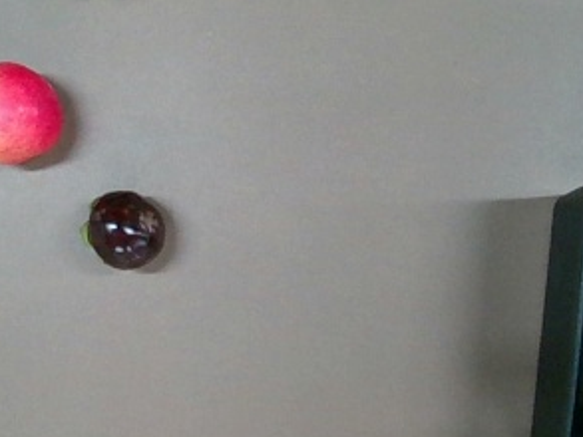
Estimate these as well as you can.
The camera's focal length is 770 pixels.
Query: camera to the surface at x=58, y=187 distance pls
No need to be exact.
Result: 63 centimeters
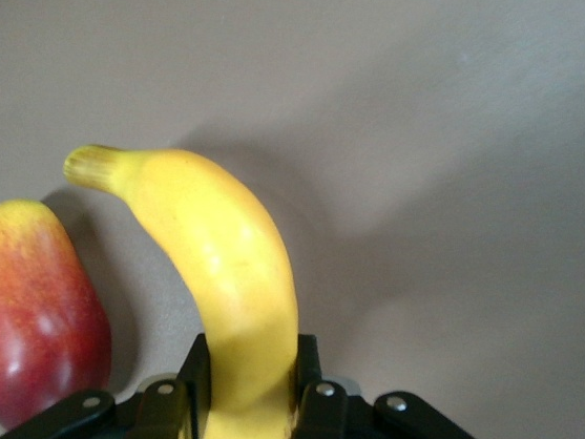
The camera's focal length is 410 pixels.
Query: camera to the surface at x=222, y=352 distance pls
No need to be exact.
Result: 13 centimeters
